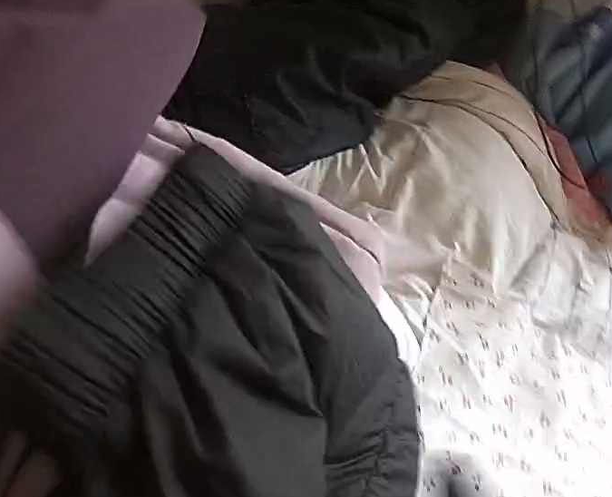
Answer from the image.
[request] Depth reading at the spot at pixel (442, 403) (inches)? Format: JSON
[reply] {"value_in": 19.7}
[request] What distance is the spot at pixel (467, 47) from the camera at (inches)? Format: JSON
[reply] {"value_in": 30.3}
[request] The spot at pixel (605, 377) is how far from the camera (inches)? Format: JSON
[reply] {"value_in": 22.6}
[request] Depth to the spot at pixel (493, 262), please. Measure in inches. Format: JSON
[reply] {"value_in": 24.1}
[request] i need the depth for the spot at pixel (234, 92)
Measure in inches. Format: JSON
[reply] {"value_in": 19.8}
[request] How far does the spot at pixel (467, 47) sit from the spot at pixel (234, 92) (inches)? Format: JSON
[reply] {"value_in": 17.1}
